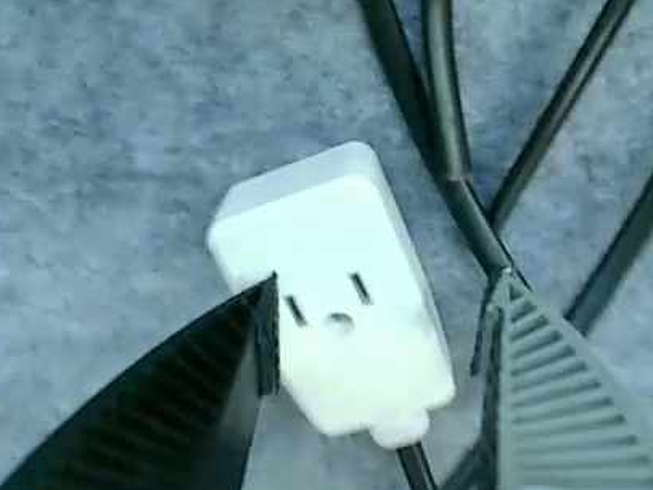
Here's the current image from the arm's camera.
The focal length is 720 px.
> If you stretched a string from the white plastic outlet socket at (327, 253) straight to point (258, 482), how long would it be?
In the real scene, the white plastic outlet socket at (327, 253) and point (258, 482) are separated by 6.1 centimeters, point to point.
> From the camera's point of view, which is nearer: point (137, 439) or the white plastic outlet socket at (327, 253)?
Weighing point (137, 439) against the white plastic outlet socket at (327, 253) for camera distance, the nearer is point (137, 439).
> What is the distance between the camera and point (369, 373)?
The estimated depth of point (369, 373) from the camera is 13.5 centimeters.
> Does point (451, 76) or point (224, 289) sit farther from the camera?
Comparing how far point (451, 76) and point (224, 289) are from the camera, the farther is point (224, 289).
